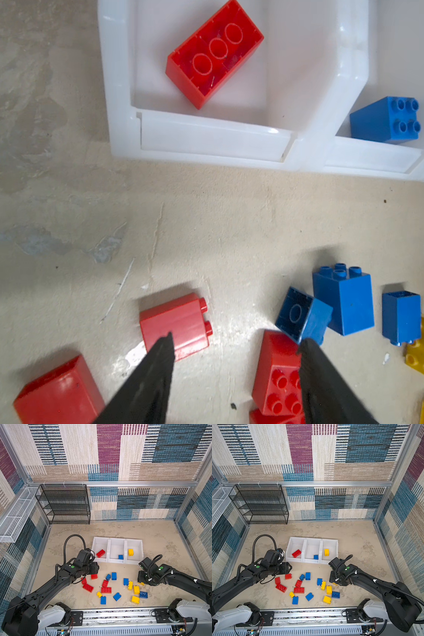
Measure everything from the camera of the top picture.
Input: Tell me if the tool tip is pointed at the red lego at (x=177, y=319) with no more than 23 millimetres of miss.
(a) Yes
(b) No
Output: b
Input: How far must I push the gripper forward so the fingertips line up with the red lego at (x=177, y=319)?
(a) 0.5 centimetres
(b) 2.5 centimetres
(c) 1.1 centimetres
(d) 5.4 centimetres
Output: d
